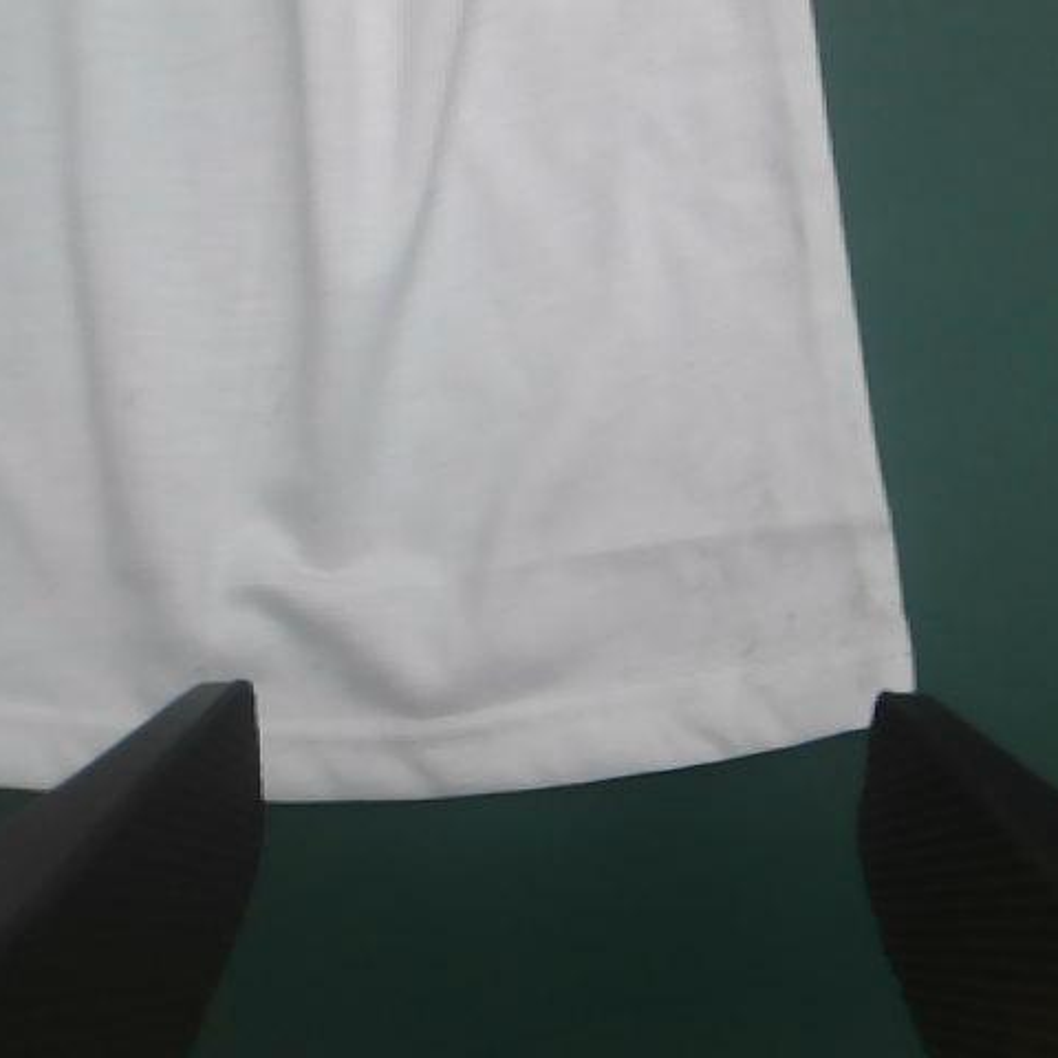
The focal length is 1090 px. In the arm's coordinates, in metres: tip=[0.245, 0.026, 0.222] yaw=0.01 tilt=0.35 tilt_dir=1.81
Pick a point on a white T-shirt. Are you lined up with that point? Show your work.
White T-shirt: pixel (373, 358)
Spot straight below the gripper: (602, 601)
Error right in the picture ≈ -0.054 m
Error up in the picture ≈ 0.057 m
Picture right, in the arm's axes = (cos(yaw), sin(yaw)) = (cos(0.01), sin(0.01)) = (1.000, 0.010)
Picture up, in the arm's axes = (-sin(yaw), cos(yaw)) = (-0.010, 1.000)
Move = error right × picture right + error up × picture up = -0.054 × (1.000, 0.010) + 0.057 × (-0.010, 1.000) = (-0.055, 0.056) m
New position = tip + move = (0.245, 0.026) + (-0.055, 0.056) = (0.190, 0.082) m
Distance to move = √((-0.055)² + 0.056²) = 0.078 m
Lined up (within 0.02 m)? 0.078 ≥ 0.02, so no
